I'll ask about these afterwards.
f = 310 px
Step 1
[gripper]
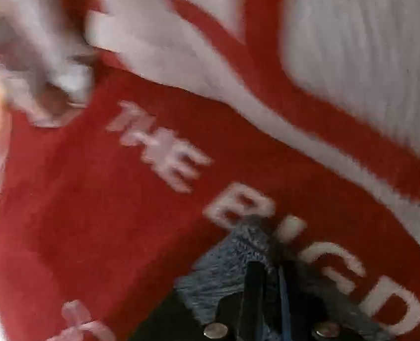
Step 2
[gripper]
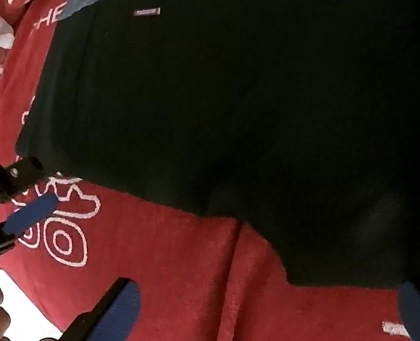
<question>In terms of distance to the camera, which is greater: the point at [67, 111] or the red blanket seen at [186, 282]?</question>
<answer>point at [67, 111]</answer>
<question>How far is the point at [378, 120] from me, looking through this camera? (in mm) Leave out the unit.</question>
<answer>129</answer>
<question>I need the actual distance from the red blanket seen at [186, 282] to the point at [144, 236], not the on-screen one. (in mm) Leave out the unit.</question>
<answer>47</answer>
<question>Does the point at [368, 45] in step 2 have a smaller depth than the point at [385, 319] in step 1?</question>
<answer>No</answer>
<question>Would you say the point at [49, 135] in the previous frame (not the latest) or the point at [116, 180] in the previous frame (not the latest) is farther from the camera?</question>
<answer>point at [49, 135] in the previous frame (not the latest)</answer>
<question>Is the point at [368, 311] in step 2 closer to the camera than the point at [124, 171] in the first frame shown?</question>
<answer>Yes</answer>
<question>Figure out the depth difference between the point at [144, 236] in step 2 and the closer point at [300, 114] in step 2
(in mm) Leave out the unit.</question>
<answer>69</answer>
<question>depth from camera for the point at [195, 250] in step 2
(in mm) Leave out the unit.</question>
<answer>207</answer>
